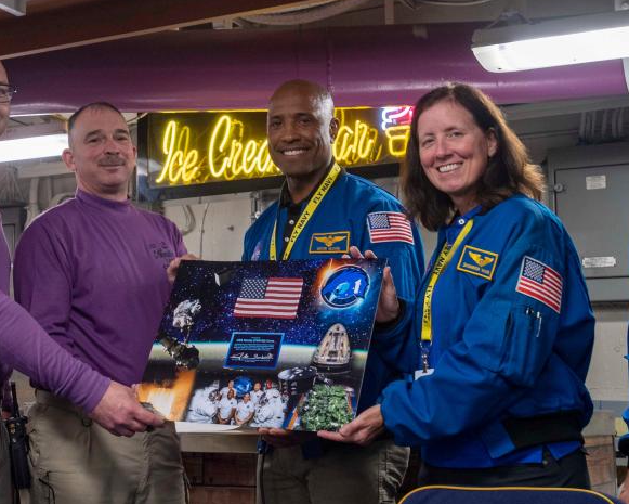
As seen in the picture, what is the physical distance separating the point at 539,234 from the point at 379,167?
4191mm

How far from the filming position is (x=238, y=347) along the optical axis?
2618 mm

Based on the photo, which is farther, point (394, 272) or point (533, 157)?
point (533, 157)

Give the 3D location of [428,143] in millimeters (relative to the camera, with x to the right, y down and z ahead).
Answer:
(292, -278, 2470)

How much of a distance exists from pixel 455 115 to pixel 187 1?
1508 mm

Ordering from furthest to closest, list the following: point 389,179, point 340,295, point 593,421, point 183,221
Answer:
point 183,221 → point 389,179 → point 593,421 → point 340,295

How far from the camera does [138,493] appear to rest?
2.91 meters

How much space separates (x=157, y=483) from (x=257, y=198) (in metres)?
4.64

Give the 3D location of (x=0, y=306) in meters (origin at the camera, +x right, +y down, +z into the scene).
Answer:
(-0.83, 0.14, 2.62)

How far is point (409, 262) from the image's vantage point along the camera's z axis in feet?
9.35

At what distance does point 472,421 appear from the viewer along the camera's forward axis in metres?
2.14

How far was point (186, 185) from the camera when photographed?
22.8ft

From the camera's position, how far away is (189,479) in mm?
4673

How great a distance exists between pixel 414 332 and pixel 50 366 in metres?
0.98

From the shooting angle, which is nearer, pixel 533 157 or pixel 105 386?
pixel 105 386

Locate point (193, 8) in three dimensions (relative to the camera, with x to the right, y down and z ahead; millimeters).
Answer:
(-443, -891, 3547)

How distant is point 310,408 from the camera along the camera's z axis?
2.41m

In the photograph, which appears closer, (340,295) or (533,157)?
(340,295)

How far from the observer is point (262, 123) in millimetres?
6743

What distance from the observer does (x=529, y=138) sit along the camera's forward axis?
656 centimetres

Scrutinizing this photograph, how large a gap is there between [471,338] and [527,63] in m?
2.85

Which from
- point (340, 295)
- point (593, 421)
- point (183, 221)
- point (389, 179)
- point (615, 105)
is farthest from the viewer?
point (183, 221)

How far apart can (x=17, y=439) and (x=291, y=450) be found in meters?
0.78
